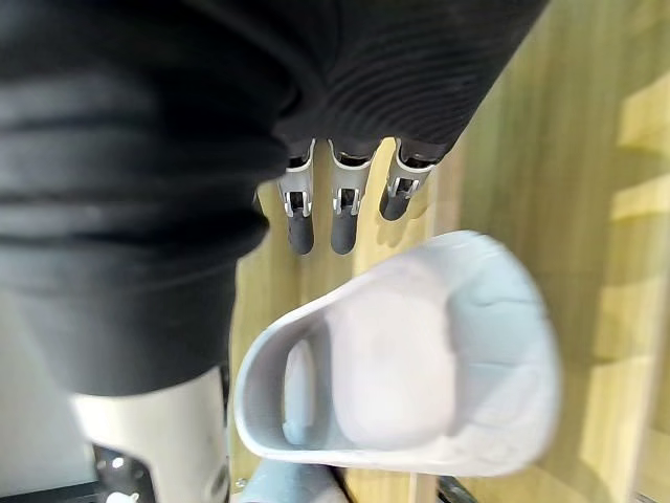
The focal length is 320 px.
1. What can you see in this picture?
A black-sleeved robot arm with grey, dark-tipped fingers is above a pale, rounded, hollow object, with a yellowish wood-like surface behind.
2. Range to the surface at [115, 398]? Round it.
Roughly 5 cm from the viewpoint.
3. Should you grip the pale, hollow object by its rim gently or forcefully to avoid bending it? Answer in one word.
Gently
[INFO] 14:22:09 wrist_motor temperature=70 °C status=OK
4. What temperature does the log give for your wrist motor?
The log gives the wrist motor temperature as 70 °C.
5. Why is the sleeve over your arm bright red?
It isn't red; it's black.
